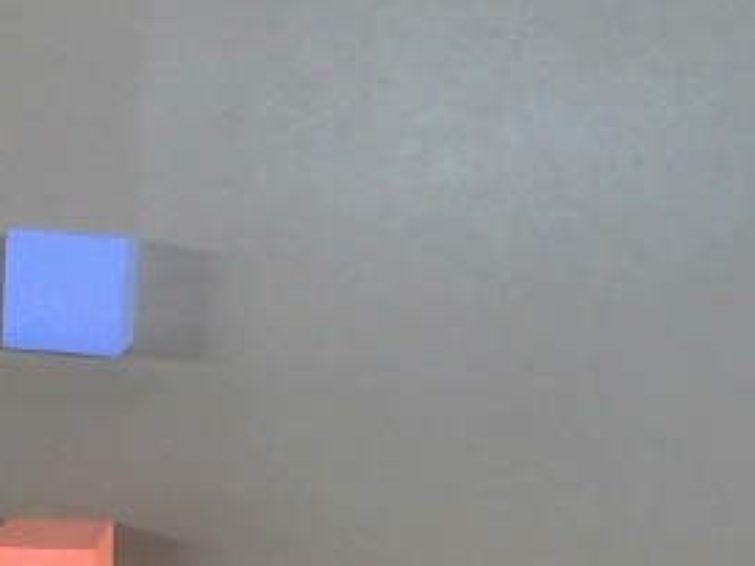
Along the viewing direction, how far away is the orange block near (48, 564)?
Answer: approx. 579 mm
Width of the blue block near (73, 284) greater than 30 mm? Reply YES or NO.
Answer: YES
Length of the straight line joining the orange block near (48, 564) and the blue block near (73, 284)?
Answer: approx. 151 mm
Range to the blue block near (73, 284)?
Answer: approx. 547 mm
